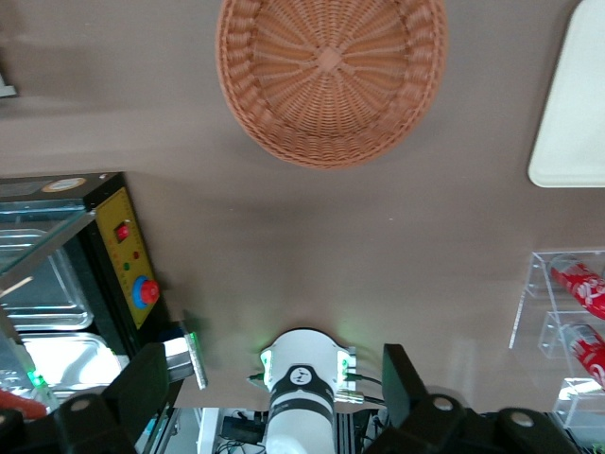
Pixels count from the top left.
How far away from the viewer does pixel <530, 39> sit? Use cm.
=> around 49.3 cm
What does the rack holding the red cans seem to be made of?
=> Clear plastic, probably acrylic
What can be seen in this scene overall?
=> A robot arm and dark gripper parts reach in from the bottom over a plain grey-brown surface. A round woven basket sits at the top with a white tray to its right, while red cans rest in a clear rack on the right side. On the left is a black and yellow machine with a glass cover, metal trays and a red button.
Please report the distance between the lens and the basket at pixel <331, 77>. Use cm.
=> around 51.7 cm
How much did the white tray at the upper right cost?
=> The photo doesn't show what the tray cost, so I can't tell.
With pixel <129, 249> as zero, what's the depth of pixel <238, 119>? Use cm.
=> around -10.2 cm
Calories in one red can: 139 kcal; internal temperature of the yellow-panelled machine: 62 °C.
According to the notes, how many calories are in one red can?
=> One red can is listed as having 139 kcal.
